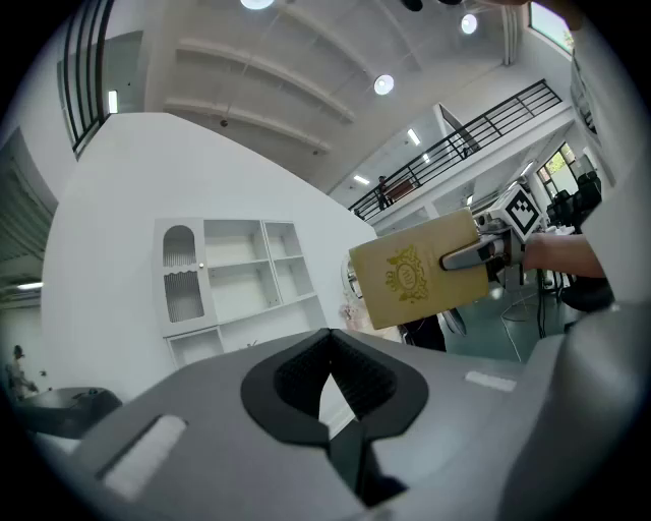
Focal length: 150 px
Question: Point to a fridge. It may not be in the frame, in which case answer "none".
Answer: none

Question: Could you estimate how far the shelf at pixel (x=239, y=281) is from the camera? It may not be in the frame, in which case answer "none".
Answer: About 1.01 metres.

